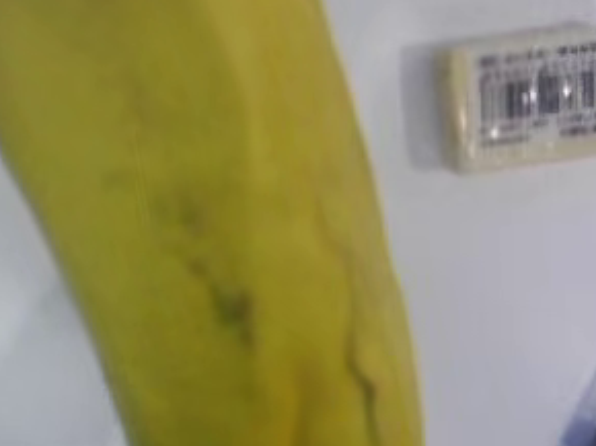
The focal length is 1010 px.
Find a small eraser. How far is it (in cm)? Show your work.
Position in the image: (533, 95)
Opposite edges: (532, 31), (549, 161)
Size in the image = √((549 − 532)² + (161 − 31)²) = 131 px
True size ≈ 2.4 cm
Depth = focal length × true size / size in the image = 1010 × 2.4 / 131 = 18.5 cm
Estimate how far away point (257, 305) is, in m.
0.087
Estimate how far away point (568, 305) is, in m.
0.197
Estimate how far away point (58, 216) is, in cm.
8.7
